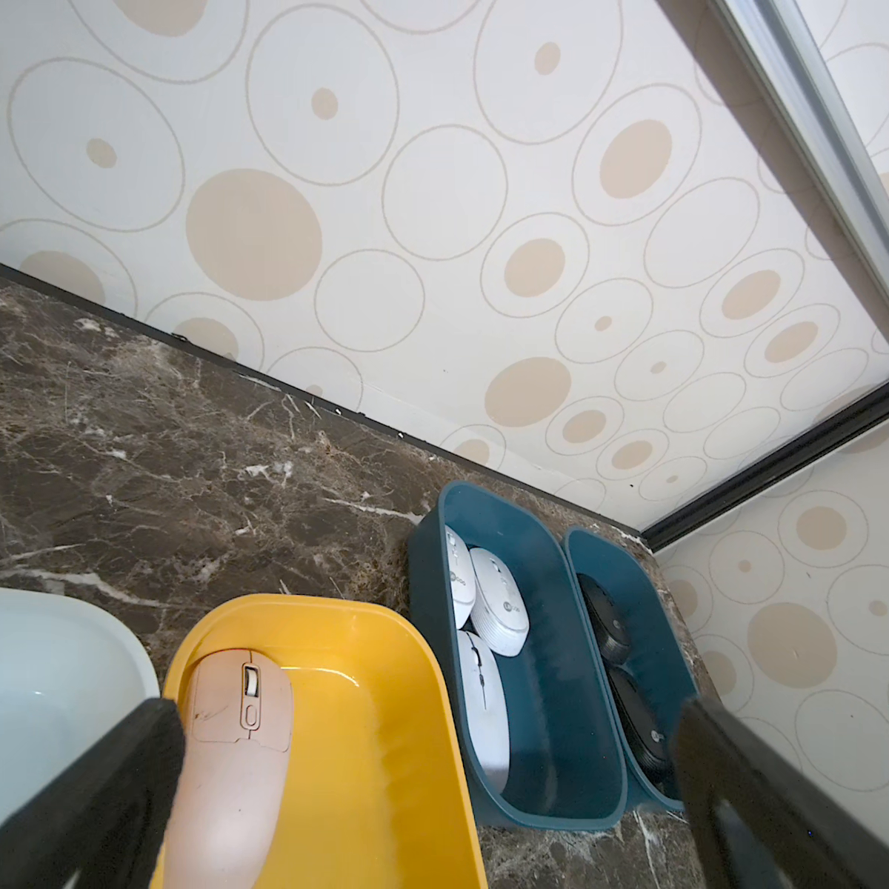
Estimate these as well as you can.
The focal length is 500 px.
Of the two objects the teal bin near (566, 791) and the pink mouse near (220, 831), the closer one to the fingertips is the pink mouse.
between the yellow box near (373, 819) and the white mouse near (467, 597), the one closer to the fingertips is the yellow box.
